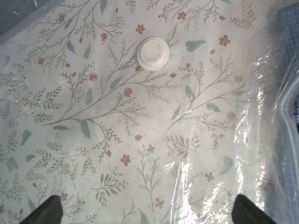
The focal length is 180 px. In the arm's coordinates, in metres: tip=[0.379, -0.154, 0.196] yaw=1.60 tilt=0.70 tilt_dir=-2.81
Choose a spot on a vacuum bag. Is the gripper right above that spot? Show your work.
Vacuum bag: at (85, 110)
Spot straight below the gripper: (175, 163)
Error right in the image: about -0.157 m
Error up in the image: about 0.083 m
Image right, in the arm's axes = (cos(yaw), sin(yaw)) = (cos(1.60), sin(1.60)) = (-0.029, 1.000)
Image up, in the arm's axes = (-sin(yaw), cos(yaw)) = (-1.000, -0.029)
Move = error right * image right + error up * image up = -0.157 * (-0.029, 1.000) + 0.083 * (-1.000, -0.029) = (-0.078, -0.159) m
Target = tip + move = (0.379, -0.154) + (-0.078, -0.159) = (0.301, -0.313) m
Length of the move = sqrt((-0.078)^2 + (-0.159)^2) = 0.177 m
Lined up (within 0.02 m)? 0.177 >= 0.02, so no
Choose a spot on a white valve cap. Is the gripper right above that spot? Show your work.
White valve cap: at (153, 54)
Spot straight below the gripper: (175, 163)
Error right in the image: about -0.030 m
Error up in the image: about 0.167 m
Image right, in the arm's axes = (cos(yaw), sin(yaw)) = (cos(1.60), sin(1.60)) = (-0.029, 1.000)
Image up, in the arm's axes = (-sin(yaw), cos(yaw)) = (-1.000, -0.029)
Move = error right * image right + error up * image up = -0.030 * (-0.029, 1.000) + 0.167 * (-1.000, -0.029) = (-0.166, -0.035) m
Target = tip + move = (0.379, -0.154) + (-0.166, -0.035) = (0.213, -0.189) m
Length of the move = sqrt((-0.166)^2 + (-0.035)^2) = 0.170 m
Lined up (within 0.02 m)? 0.170 >= 0.02, so no
